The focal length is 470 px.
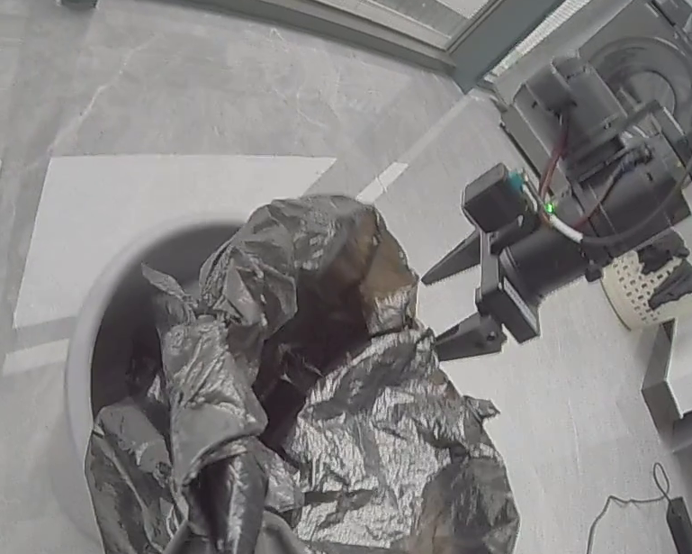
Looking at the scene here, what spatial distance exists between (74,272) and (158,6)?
64.7 centimetres

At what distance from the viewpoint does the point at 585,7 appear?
5.269ft

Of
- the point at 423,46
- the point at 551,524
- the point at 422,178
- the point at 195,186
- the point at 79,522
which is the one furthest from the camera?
the point at 423,46

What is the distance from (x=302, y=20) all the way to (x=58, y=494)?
115.4 centimetres

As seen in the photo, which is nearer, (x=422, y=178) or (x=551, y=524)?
(x=551, y=524)

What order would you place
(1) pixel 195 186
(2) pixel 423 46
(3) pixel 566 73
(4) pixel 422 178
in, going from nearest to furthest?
1. (3) pixel 566 73
2. (1) pixel 195 186
3. (4) pixel 422 178
4. (2) pixel 423 46

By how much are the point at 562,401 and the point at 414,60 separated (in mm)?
1152

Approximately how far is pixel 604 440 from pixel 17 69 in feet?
4.631

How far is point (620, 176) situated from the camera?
0.279 m

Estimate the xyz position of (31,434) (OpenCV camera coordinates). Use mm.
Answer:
(-269, 144, 336)

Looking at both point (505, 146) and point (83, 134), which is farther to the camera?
point (505, 146)

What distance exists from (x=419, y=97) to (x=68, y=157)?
1131mm

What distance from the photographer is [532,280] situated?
312 mm

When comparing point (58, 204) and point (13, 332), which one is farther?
point (58, 204)

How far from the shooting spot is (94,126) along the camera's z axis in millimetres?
544

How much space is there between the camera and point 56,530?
0.313m

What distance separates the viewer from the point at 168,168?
594 mm

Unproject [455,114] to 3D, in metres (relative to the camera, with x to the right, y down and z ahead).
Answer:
(0.375, -0.526, 1.517)

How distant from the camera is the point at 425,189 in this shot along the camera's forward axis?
106.4cm

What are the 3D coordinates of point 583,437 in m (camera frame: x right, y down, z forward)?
(0.550, 0.356, 1.014)

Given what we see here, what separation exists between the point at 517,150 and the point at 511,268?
1637 millimetres

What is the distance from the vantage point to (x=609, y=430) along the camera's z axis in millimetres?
1135

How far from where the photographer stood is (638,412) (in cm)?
134.1
